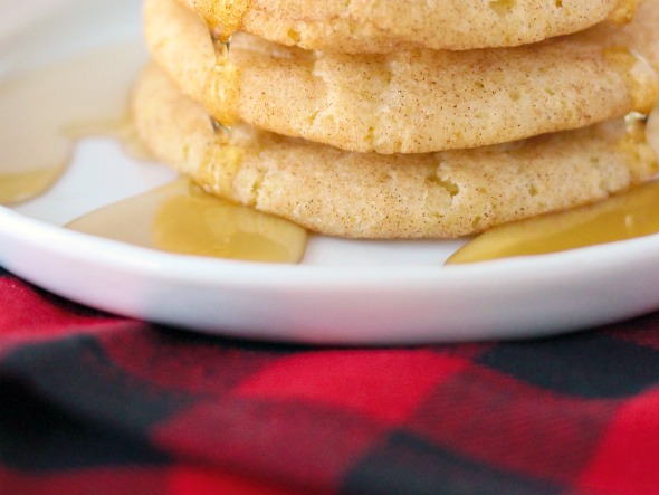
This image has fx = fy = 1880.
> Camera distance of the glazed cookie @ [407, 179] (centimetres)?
It's roughly 26.5 cm from the lens.
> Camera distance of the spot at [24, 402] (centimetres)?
It's roughly 23.4 cm from the lens.
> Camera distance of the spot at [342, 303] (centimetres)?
It's roughly 23.4 cm from the lens.
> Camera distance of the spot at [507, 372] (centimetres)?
It's roughly 23.7 cm from the lens.
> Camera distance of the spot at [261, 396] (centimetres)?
It's roughly 22.9 cm from the lens.
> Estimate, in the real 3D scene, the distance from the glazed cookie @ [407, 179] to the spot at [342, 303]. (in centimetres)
It's about 3.4 cm.
